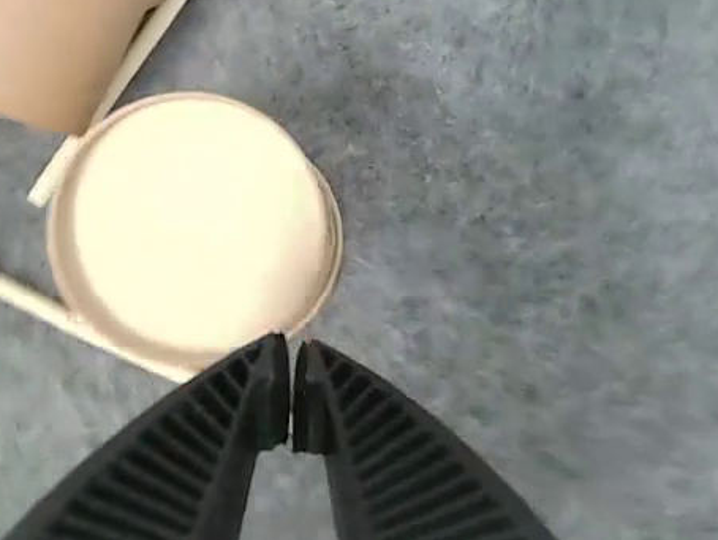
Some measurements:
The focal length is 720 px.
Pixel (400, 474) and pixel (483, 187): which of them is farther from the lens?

pixel (483, 187)

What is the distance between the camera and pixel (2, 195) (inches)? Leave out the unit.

8.3

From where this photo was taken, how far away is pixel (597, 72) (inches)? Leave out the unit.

9.3

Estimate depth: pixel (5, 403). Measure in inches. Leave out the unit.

8.3

